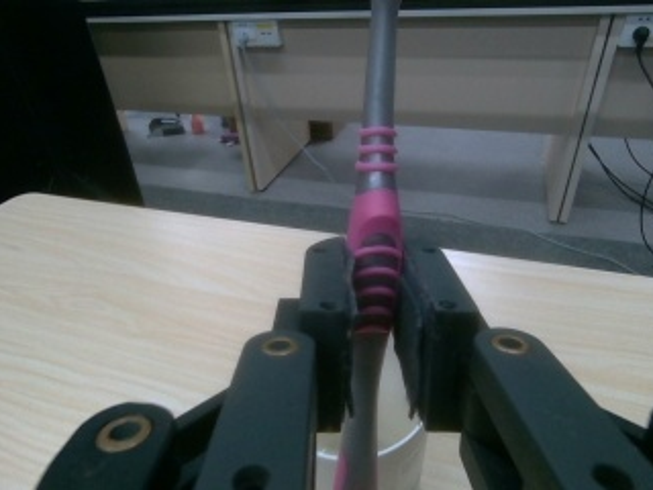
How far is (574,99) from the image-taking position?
1.34 metres

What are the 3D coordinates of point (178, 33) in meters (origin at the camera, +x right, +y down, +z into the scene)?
(-0.540, -0.772, 1.619)

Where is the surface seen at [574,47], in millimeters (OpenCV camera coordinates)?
(713, -566, 1261)

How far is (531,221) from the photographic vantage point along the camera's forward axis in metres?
1.62

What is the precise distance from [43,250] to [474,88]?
4.304ft

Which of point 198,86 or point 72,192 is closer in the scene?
point 72,192

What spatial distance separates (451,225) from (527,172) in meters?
0.56

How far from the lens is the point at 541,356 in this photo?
0.218 ft

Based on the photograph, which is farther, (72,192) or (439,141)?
(439,141)

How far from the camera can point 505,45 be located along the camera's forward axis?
131.4cm

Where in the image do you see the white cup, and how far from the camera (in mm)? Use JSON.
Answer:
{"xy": [400, 466], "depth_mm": 189}

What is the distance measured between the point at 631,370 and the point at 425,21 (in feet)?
4.25

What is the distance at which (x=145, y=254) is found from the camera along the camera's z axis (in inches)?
18.66

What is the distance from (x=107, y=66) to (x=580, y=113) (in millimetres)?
1767

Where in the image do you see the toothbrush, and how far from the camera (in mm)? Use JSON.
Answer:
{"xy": [378, 254], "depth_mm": 95}

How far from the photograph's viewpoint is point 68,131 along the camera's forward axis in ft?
4.62

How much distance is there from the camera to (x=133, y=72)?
70.22 inches

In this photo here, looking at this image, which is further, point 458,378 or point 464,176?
point 464,176

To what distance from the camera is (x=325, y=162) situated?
6.938 feet
